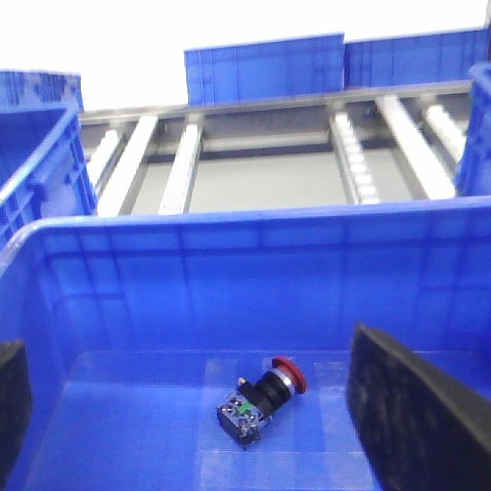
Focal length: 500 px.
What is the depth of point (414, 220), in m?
0.41
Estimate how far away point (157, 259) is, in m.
0.46
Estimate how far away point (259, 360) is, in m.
0.50
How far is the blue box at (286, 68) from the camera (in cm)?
133.3
